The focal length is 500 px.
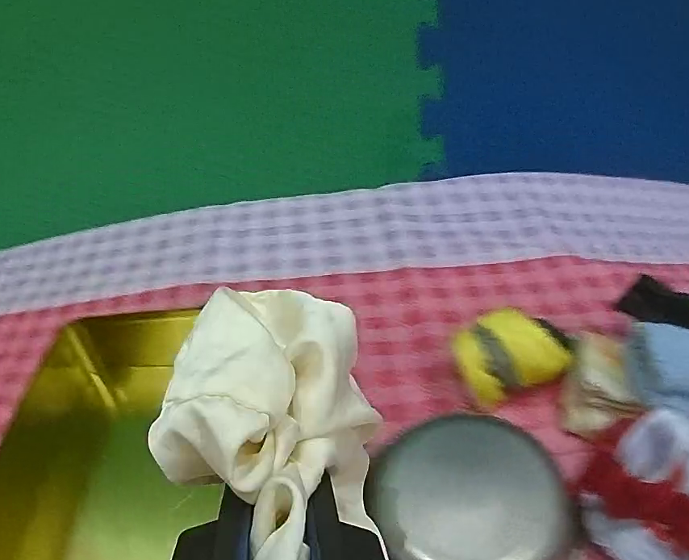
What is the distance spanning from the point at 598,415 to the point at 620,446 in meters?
0.05

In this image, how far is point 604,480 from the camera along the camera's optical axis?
0.614 feet

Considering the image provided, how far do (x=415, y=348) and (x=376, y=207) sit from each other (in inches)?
7.17

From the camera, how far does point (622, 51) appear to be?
41.5 cm

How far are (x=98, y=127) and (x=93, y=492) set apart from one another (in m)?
0.35

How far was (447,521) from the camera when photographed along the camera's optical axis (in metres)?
0.18

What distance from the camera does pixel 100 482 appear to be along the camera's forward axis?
0.791 ft

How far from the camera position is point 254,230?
445mm

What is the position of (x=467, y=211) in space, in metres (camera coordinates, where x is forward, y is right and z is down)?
(0.450, 0.114, -0.065)

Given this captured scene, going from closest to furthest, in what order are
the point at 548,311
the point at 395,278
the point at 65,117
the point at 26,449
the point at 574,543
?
the point at 574,543
the point at 26,449
the point at 548,311
the point at 395,278
the point at 65,117

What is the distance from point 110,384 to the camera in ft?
0.96

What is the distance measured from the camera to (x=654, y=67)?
420 millimetres

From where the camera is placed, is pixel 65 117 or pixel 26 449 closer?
pixel 26 449

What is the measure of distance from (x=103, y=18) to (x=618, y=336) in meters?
0.49

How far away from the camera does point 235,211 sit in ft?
1.56

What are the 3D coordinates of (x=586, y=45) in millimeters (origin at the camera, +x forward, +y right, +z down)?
(416, 244, -239)

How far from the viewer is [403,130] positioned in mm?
471

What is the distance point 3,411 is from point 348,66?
40.6 centimetres

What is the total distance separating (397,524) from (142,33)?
435mm

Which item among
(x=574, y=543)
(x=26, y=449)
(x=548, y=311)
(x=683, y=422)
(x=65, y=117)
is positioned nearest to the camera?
(x=574, y=543)

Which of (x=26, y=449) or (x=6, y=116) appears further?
(x=6, y=116)

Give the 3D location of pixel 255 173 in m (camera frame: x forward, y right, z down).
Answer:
(0.479, -0.085, -0.106)
